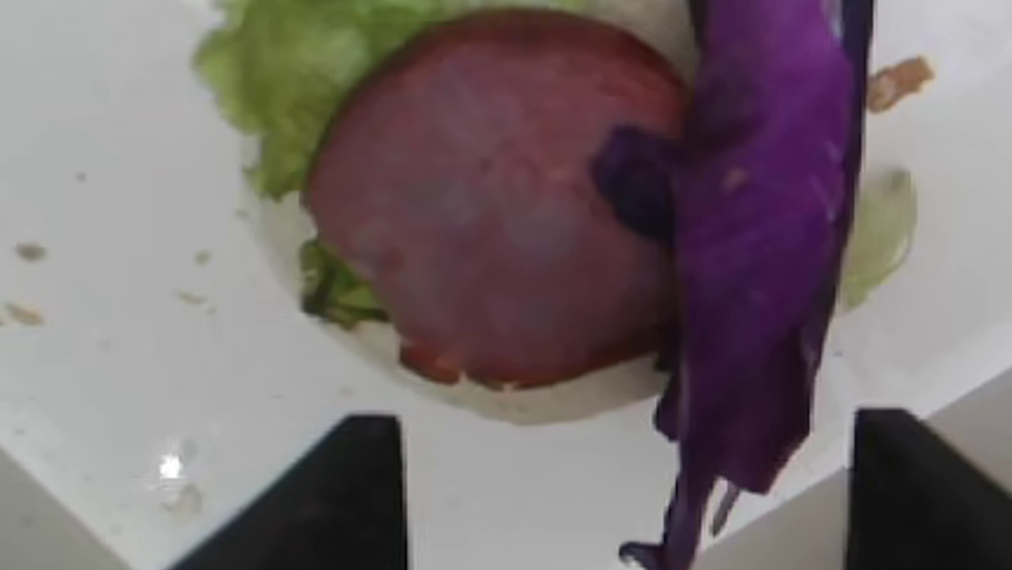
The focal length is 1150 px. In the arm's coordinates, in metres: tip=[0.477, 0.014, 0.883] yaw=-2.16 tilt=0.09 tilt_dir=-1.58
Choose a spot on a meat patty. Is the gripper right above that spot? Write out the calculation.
Meat patty: pixel (493, 189)
Spot straight below the gripper: (594, 298)
Offset right in the picture ≈ -0.015 m
Offset up in the picture ≈ 0.019 m
Picture right, in the arm's axes = (cos(yaw), sin(yaw)) = (cos(-2.16), sin(-2.16)) = (-0.556, -0.831)
Picture up, in the arm's axes = (-sin(yaw), cos(yaw)) = (0.831, -0.556)
Move = offset right × picture right + offset up × picture up = -0.015 × (-0.556, -0.831) + 0.019 × (0.831, -0.556) = (0.024, 0.002) m
Goal = tip + move = (0.477, 0.014) + (0.024, 0.002) = (0.501, 0.016) m
Distance to move = √(0.024² + 0.002²) = 0.024 m
Lined up (within 0.02 m)? 0.024 ≥ 0.02, so no
